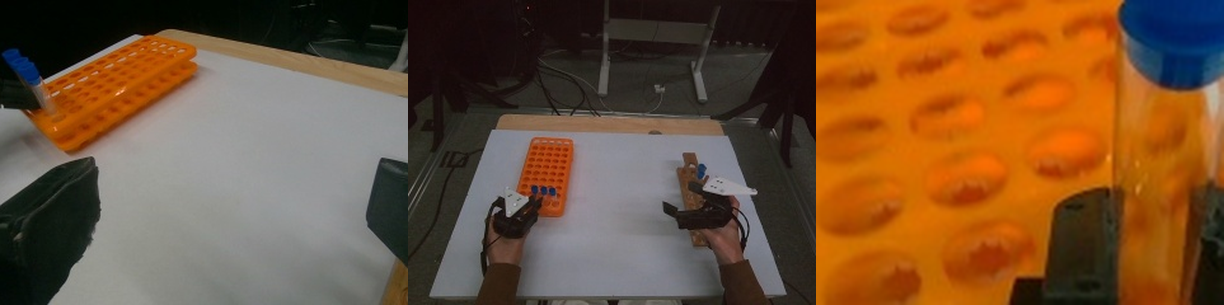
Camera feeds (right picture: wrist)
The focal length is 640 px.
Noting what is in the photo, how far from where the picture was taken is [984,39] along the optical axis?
0.18 meters

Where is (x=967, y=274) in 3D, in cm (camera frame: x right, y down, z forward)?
(-1.0, 2.4, 12.5)

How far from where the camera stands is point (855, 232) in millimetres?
135

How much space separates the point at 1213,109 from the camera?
2.44 inches

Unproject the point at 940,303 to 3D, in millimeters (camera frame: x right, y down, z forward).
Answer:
(-14, 28, 119)

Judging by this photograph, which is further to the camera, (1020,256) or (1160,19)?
(1020,256)

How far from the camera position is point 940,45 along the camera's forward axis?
18.2cm

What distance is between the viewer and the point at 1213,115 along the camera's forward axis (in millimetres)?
63

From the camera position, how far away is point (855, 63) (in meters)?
0.18

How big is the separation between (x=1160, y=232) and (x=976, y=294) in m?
0.05

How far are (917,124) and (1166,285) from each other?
0.303ft

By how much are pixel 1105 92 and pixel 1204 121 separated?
0.10 meters

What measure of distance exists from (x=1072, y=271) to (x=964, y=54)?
4.23 inches

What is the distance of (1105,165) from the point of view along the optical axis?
0.14m

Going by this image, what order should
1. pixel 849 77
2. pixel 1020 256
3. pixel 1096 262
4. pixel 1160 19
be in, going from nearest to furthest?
pixel 1160 19 → pixel 1096 262 → pixel 1020 256 → pixel 849 77

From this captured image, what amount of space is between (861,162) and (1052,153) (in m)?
0.04

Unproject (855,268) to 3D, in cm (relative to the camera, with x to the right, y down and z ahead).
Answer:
(-3.2, 2.3, 12.8)

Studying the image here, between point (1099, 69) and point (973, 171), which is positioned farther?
point (1099, 69)

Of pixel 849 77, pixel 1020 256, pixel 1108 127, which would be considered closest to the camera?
pixel 1020 256

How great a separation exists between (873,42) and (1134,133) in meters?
0.13

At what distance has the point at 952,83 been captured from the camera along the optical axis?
16.9 centimetres

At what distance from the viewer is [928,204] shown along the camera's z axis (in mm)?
138
